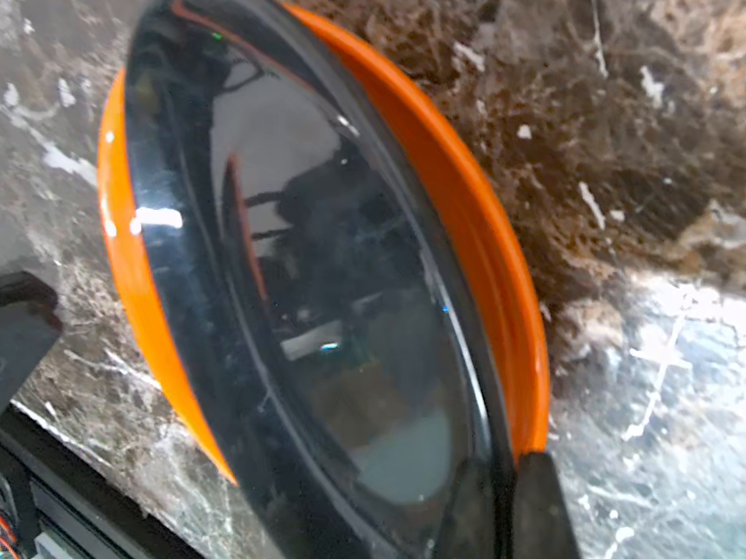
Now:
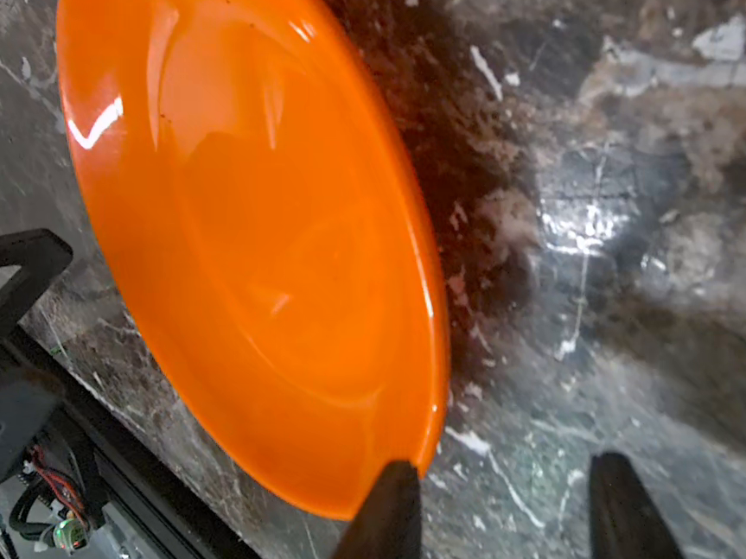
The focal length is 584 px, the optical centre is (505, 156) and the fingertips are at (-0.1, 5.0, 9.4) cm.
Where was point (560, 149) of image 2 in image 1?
[654, 276]
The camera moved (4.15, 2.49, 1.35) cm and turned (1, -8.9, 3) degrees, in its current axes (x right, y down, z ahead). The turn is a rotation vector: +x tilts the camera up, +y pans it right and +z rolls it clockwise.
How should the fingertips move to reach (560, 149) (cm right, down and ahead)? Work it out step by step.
Match in image 1: (654, 276)
Lens distortion: small
Without the rotation = (654, 276) rotated by (-1, 8.9, -3) degrees = (763, 283)
Shift in x = 763 - 560 = 203 px
Pixels from centre = 763 - 505 = 258 px
Depth = (focal length × move right - pixels from centre × move ahead) / shift = (584 × 4.15 - 258 × 1.35) / 203 = (2423.6 - 348.3) / 203 = 2075.3 / 203 = 10.2 cm
Right of the camera = (x - centre x) × depth / focal length = (560 - 505) × 10.2 / 584 = 1.0 cm
Down from the camera = (y - centre y) × depth / focal length = (149 - 156) × 10.2 / 584 = -0.1 cm
Offset = (right, down, depth) - fingertips = (1.0, -0.1, 10.2) - (-0.1, 5.0, 9.4) = (1.1, -5.1, 0.8) cm
Between the fingers? no
